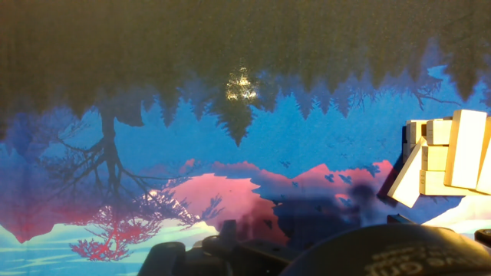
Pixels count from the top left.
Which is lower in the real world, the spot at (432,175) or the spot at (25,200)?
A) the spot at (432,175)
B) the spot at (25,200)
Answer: B
